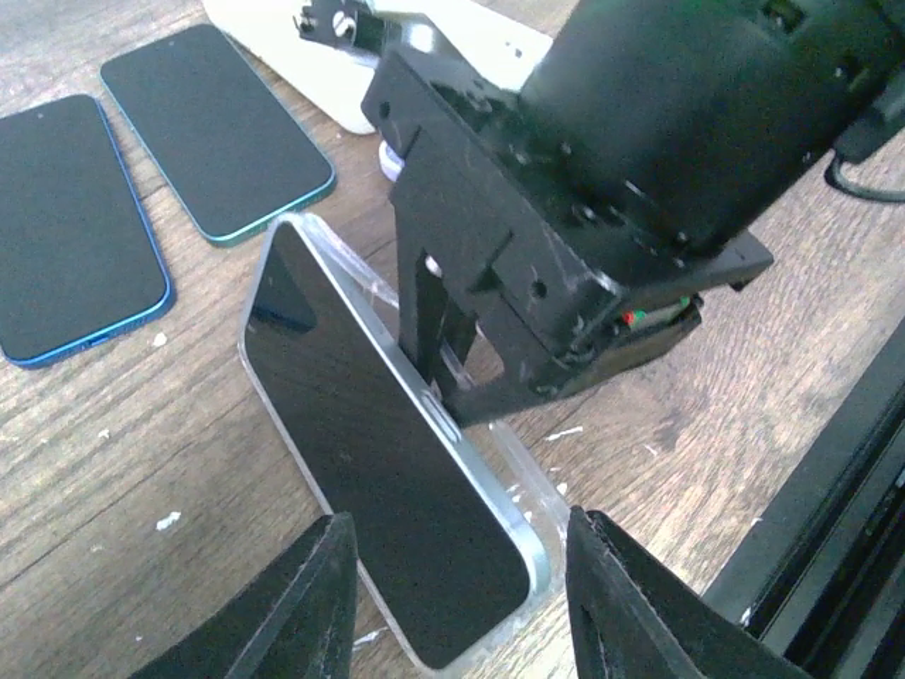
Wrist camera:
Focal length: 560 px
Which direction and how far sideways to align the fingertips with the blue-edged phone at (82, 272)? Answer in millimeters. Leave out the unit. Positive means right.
-168
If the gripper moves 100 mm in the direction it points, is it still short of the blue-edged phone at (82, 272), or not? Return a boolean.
true
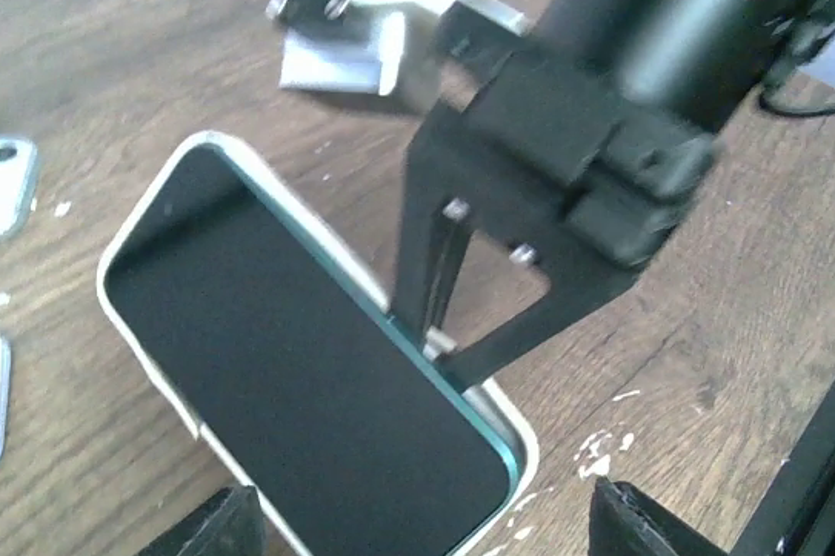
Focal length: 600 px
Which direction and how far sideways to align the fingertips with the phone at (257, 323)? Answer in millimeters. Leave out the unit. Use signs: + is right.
-51
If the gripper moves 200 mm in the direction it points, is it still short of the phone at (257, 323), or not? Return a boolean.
false
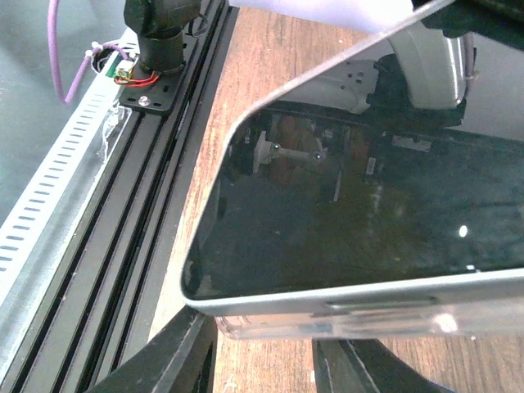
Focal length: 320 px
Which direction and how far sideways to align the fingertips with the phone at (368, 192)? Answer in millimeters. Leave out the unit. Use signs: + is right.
+17
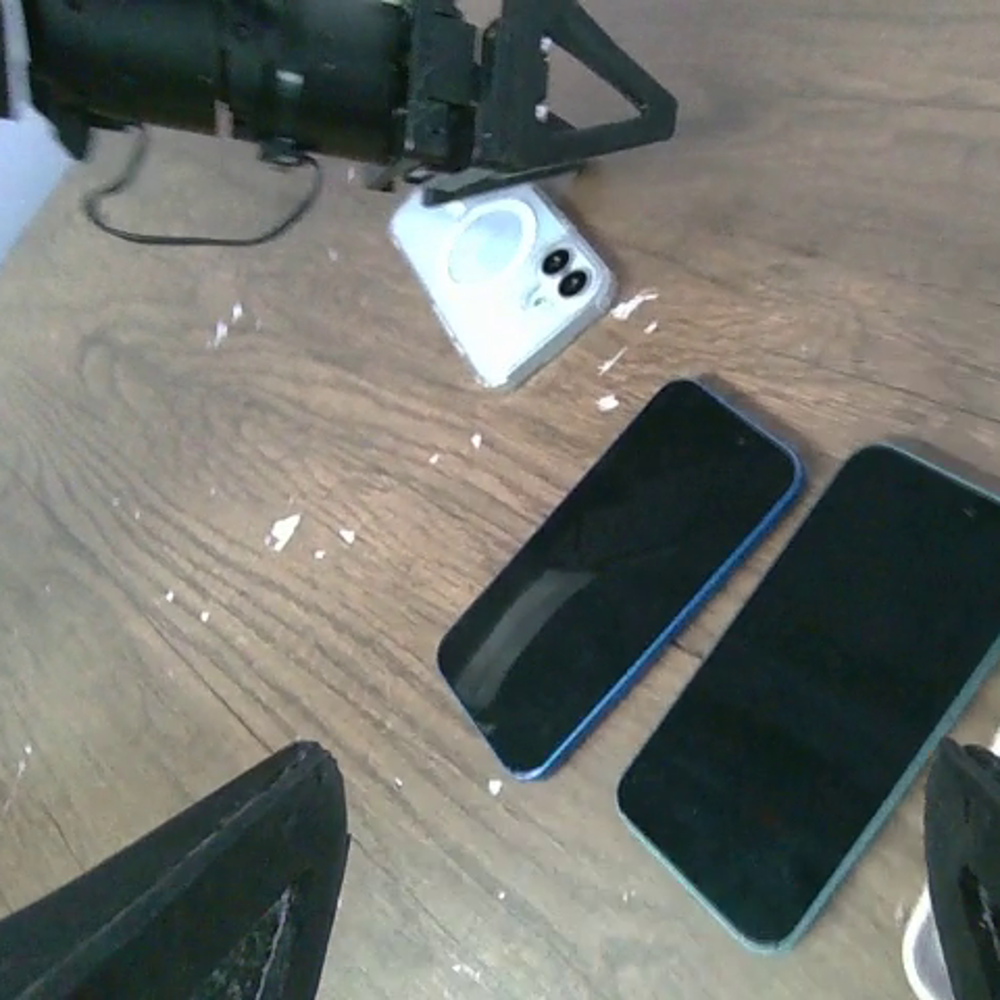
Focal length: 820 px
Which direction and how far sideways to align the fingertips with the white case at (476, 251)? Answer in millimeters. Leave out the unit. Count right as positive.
-75
